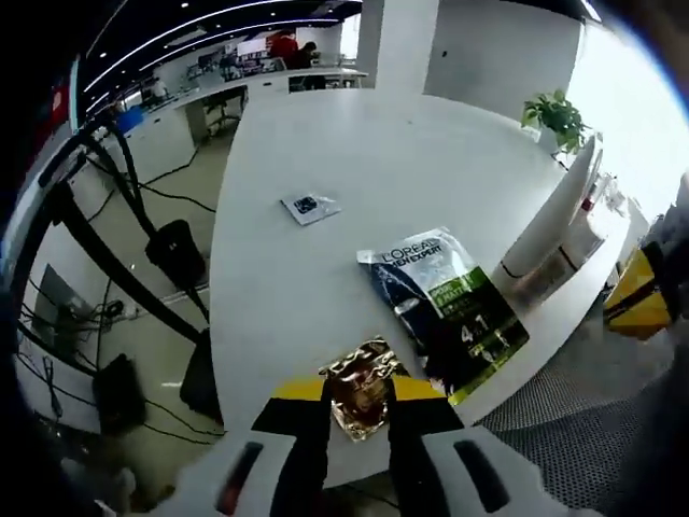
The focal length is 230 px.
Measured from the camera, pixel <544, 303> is 199 millimetres away.
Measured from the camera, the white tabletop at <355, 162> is 329 millimetres away.
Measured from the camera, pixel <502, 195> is 320 millimetres away.
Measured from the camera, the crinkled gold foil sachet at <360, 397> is 144 millimetres away.
